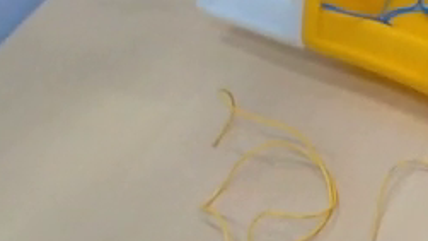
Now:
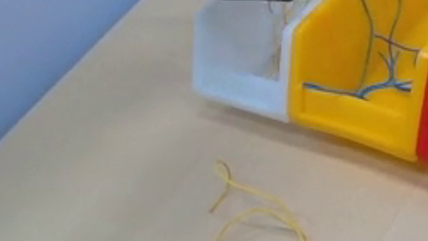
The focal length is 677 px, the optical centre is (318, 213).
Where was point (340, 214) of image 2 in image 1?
[357, 155]
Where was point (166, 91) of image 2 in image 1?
[169, 7]
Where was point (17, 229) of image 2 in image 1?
[6, 155]
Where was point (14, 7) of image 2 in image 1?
out of view
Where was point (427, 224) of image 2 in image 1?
out of view
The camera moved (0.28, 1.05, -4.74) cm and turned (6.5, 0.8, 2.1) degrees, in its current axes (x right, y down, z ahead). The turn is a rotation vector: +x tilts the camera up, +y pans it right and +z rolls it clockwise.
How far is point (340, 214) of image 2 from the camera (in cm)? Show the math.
In image 1: (357, 155)
Lens distortion: small
Without the rotation = (357, 155) rotated by (-6.5, -0.8, -2.1) degrees = (347, 231)
Shift in y = 231 - 214 = 17 px
Pixels from centre = 231 - 213 = 18 px
Depth = (focal length * move down - pixels from centre * move ahead) / shift = (677 * 1.05 - 18 * (-4.74)) / 17 = (710.85 - (-85.32)) / 17 = 796.17 / 17 = 46.8 cm
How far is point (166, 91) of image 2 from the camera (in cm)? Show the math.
In image 1: (169, 7)
Lens distortion: small
Without the rotation = (169, 7) rotated by (-6.5, -0.8, -2.1) degrees = (157, 93)
Shift in x = 157 - 166 = -9 px, too small to triangulate
Depth by eye ~ 65.7 cm
